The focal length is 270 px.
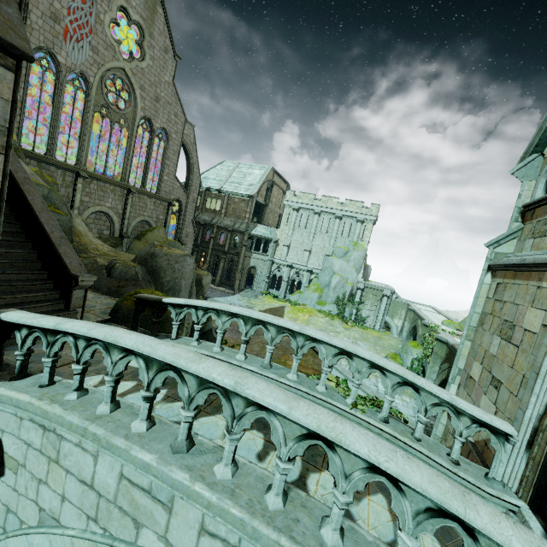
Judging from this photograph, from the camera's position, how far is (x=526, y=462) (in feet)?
15.7

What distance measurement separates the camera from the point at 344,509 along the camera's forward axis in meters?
2.87

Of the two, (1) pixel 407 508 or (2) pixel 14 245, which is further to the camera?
(2) pixel 14 245

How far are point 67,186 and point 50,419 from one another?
2375 cm

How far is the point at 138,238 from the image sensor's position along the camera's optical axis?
28.1 metres

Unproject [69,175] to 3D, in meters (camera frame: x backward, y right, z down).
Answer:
(-21.48, -16.01, -7.69)

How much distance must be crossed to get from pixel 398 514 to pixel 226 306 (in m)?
4.94

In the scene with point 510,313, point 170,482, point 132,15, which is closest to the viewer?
point 170,482

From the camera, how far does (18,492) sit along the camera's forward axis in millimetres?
4426

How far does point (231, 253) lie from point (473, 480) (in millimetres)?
38268

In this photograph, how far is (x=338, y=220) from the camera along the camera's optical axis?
39750mm

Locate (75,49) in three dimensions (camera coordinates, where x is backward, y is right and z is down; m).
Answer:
(-20.00, -14.47, -16.34)

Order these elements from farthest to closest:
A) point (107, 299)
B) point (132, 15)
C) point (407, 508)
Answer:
point (132, 15) → point (107, 299) → point (407, 508)

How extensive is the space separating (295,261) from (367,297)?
11542mm

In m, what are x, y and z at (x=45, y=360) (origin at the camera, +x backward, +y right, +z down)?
(-4.35, -3.62, 1.38)

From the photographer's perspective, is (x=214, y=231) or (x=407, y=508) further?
(x=214, y=231)

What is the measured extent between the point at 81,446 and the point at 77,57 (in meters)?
27.3

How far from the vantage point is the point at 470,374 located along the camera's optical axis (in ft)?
25.5

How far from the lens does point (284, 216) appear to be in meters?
42.8

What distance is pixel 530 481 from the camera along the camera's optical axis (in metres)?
4.68

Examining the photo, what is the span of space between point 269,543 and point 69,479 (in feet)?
10.5

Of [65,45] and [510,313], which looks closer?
[510,313]

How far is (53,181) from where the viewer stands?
55.9 ft
